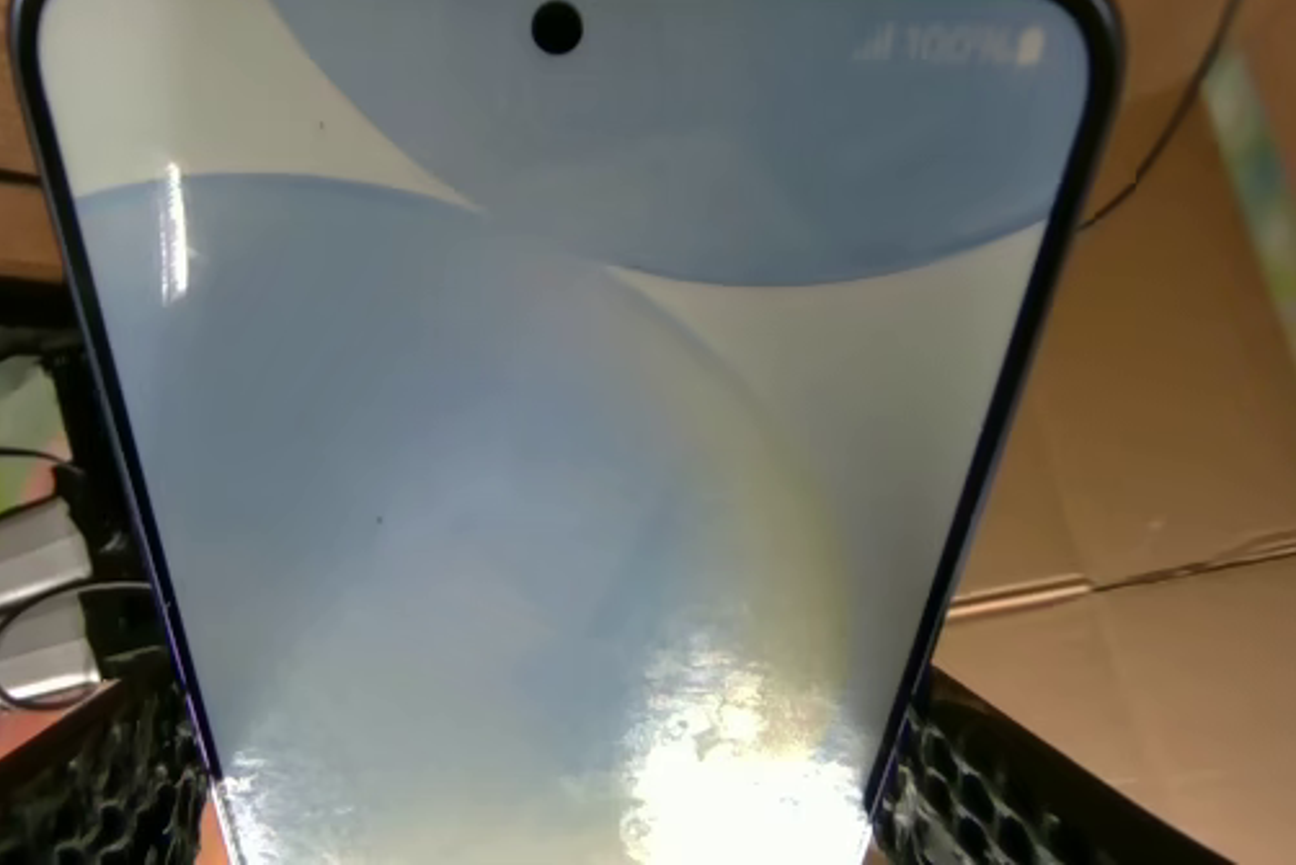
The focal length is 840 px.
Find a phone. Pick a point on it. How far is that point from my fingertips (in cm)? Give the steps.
Where the fingertips would meet: at (551, 699), depth: about 9.5 cm
Phone: at (566, 228), depth: about 6.0 cm
Forward = object depth - fingertip depth = 6.0 - 9.5 = -3.5 cm
Right of the fingertips: about 0.1 cm
Down from the fingertips: about -4.6 cm
Straight-line distance = sqrt(forward^2 + right^2 + down^2) = sqrt((-3.5)^2 + 0.1^2 + (-4.6)^2) = 5.8 cm
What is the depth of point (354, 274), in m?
0.063
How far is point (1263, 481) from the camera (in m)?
0.785
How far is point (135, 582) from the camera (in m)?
0.466
